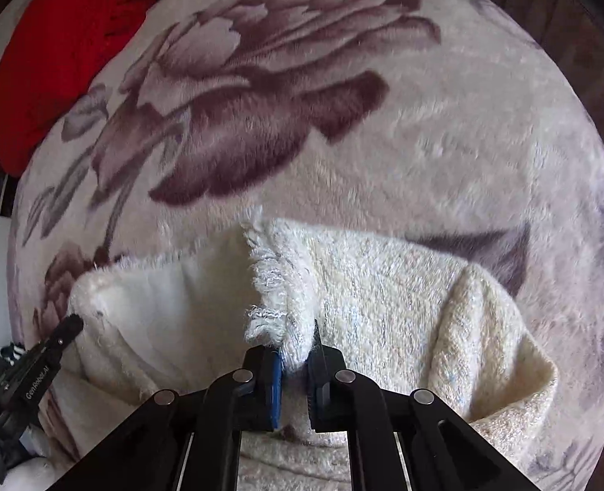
Q1. Work out how far the spot at (511, 195) is from the spot at (496, 148). I need it in meters. Just the number.
A1. 0.04

Q2. Please report the distance between the lens and the spot at (518, 240). I need it in meters. Just the number.
A2. 0.15

Q3. Tell me which of the spot at (496, 148) and the spot at (182, 74) is more distant from the lens.
A3. spot at (182, 74)

Q4. From the viewpoint of this shot, is the spot at (190, 235) under 0.3 m away? Reply YES or NO.
A4. YES.

Q5. Which has the larger distance to the camera, the spot at (407, 85) or the spot at (511, 195)?
A5. spot at (407, 85)

Q6. What is the depth value of the spot at (309, 146)? I need it in meters. Just the number.
A6. 0.19

